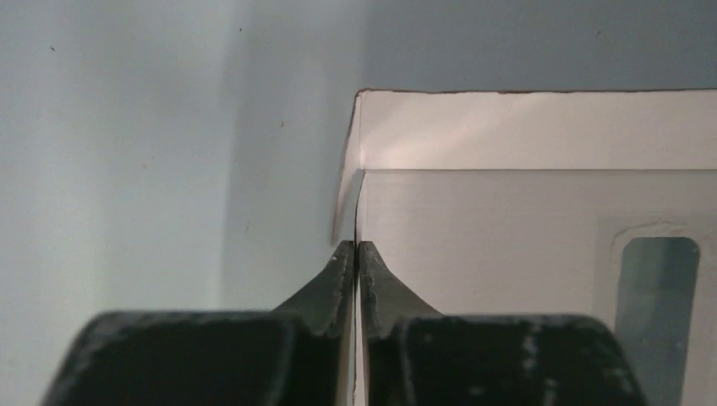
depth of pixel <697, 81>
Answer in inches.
8.2

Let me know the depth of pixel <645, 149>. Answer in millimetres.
211

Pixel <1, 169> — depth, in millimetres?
209

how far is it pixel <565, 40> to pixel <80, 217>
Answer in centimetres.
30.2

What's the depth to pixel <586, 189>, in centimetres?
21.4

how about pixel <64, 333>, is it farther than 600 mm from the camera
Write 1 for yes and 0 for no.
0

